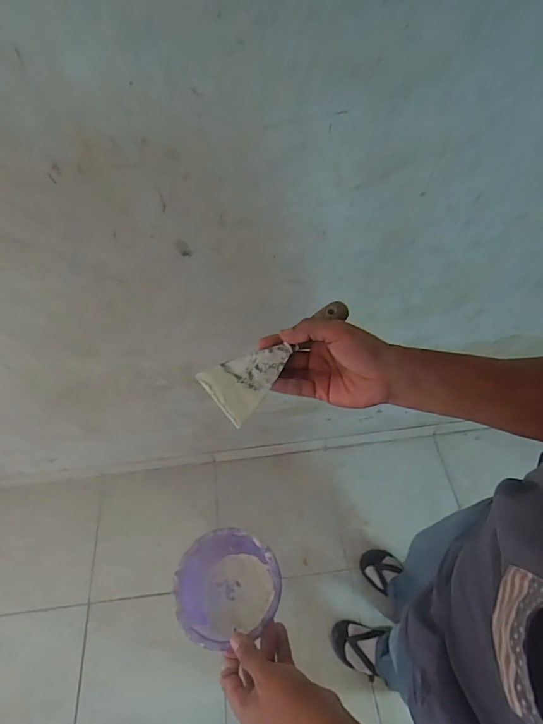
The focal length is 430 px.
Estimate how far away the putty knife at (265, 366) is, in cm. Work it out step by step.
Edge pixels: (227, 418), (342, 302)
Real span across the line of sight ≈ 17.1 cm
Apparent span = √((342 - 227)² + (418 - 302)²) = 163 px
Distance = focal length × real span / apparent span = 430 × 17.1 / 163 = 45.1 cm
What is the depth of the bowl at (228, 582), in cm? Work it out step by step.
Edge pixels: (226, 528), (226, 650)
Real span across the line of sight ≈ 15.2 cm
Apparent span = 650 - 528 = 122 px
Distance = focal length × real span / apparent span = 430 × 15.2 / 122 = 53.6 cm
